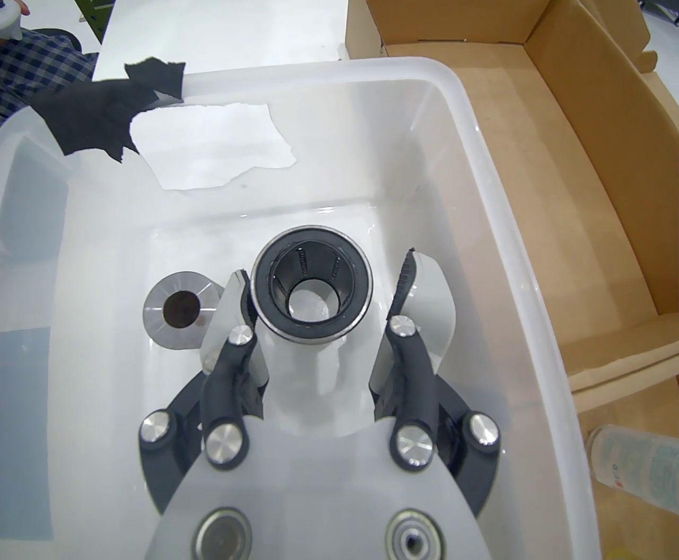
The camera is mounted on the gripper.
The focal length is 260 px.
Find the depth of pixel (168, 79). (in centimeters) 9.5
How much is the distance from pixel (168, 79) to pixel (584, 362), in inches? 11.4
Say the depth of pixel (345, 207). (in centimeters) 19.3
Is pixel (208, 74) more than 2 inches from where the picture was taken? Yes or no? yes
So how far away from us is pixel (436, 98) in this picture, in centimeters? 10.6
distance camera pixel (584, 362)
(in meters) 0.162
